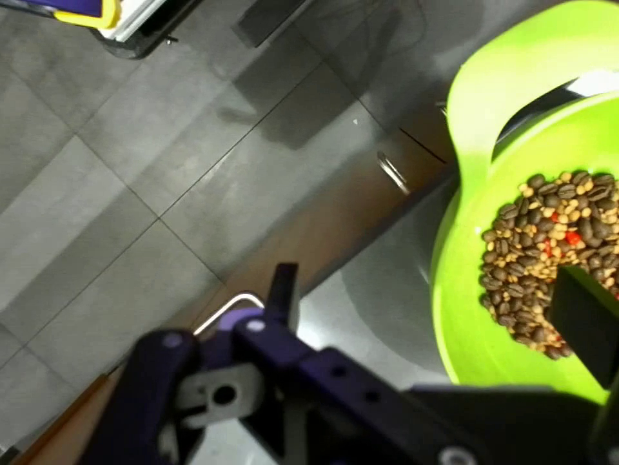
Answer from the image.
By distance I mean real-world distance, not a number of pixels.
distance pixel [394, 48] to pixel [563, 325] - 107.1 cm
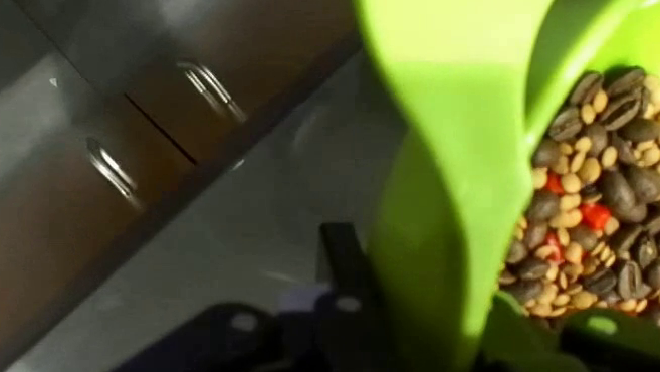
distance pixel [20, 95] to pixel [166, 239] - 92.0 cm
